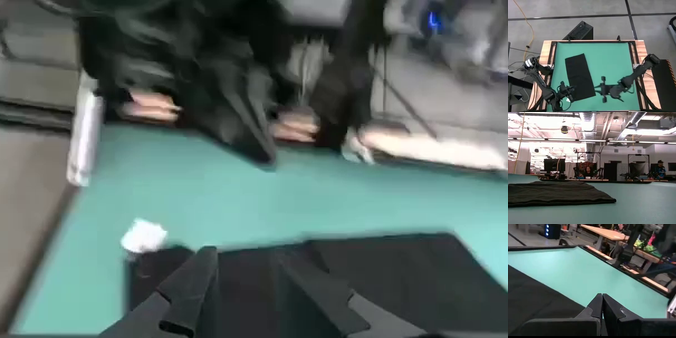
Operator: how much the gripper must go left-right, up-down and front-back for touching the cloth seen at (x=373, y=273)? Round it.
Robot: 18 centimetres to the right, 17 centimetres down and 26 centimetres forward in the hand's frame.
